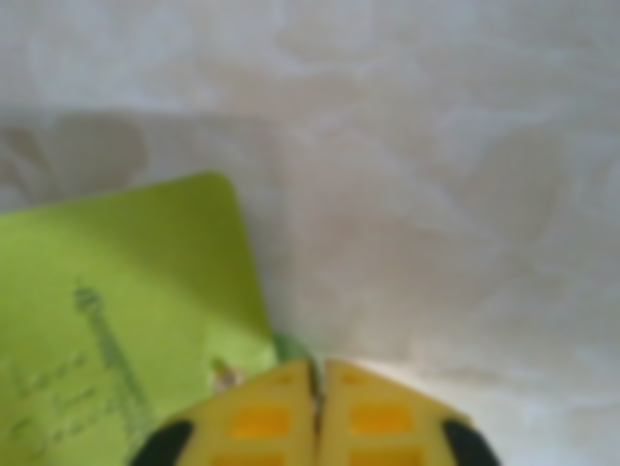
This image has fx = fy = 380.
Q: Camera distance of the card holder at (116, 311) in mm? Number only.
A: 80
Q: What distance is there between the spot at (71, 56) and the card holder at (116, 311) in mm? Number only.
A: 61
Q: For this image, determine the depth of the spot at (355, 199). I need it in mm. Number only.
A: 91
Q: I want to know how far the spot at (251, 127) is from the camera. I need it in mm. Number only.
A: 89
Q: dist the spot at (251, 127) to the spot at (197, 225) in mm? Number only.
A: 26
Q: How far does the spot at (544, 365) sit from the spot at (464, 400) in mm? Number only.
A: 22
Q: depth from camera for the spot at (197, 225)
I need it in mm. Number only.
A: 84
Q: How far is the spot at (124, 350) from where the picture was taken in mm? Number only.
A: 82
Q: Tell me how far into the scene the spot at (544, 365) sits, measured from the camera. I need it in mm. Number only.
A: 96
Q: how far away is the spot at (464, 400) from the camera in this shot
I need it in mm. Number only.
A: 102
